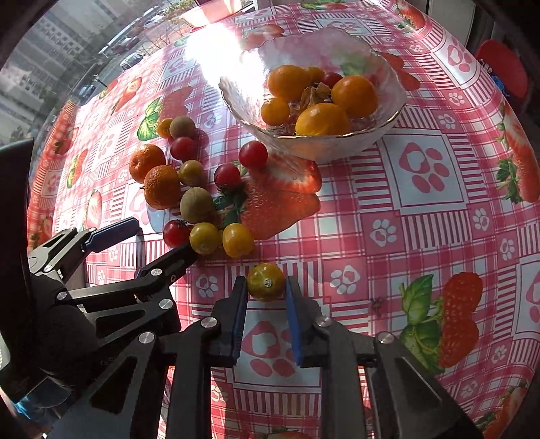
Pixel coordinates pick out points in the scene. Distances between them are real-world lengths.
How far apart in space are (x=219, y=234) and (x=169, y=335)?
7.4 cm

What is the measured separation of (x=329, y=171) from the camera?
0.444 feet

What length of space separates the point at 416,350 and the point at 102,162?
15.95 inches

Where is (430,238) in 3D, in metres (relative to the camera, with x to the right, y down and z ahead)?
(0.112, 0.006, 0.108)

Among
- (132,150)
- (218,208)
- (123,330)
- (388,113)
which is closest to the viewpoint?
(123,330)

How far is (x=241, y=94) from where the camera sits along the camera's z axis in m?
0.131

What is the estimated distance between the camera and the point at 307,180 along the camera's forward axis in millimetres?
138

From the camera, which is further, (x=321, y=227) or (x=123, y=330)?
(x=321, y=227)

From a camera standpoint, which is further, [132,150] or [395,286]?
[132,150]

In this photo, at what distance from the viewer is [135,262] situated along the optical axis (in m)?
0.168

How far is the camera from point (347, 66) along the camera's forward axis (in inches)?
5.02

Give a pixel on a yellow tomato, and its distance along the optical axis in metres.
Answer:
(266,282), 0.111 metres

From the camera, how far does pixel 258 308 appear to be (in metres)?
0.131

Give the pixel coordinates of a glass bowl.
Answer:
[387,124]

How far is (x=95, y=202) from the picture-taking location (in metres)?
0.209

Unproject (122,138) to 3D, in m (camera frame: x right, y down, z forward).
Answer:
(-0.198, -0.128, 0.217)

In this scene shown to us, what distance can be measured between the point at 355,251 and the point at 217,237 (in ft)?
0.290

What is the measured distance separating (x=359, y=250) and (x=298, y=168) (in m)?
0.070

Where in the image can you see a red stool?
(503, 68)

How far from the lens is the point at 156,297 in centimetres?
9.0
